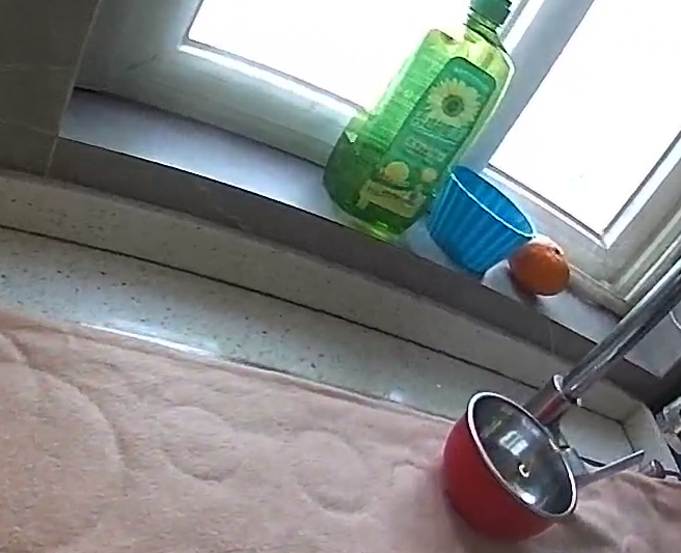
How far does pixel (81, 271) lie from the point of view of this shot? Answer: Approx. 47.1 centimeters
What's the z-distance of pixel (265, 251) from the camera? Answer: Approx. 54.8 centimeters
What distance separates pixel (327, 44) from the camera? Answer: Approx. 61.8 centimeters
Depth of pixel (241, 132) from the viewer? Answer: Approx. 60.7 centimeters
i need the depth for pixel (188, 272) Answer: Approx. 53.9 centimeters
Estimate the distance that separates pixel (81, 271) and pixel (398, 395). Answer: Approx. 29.4 centimeters
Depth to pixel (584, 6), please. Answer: Approx. 60.5 centimeters
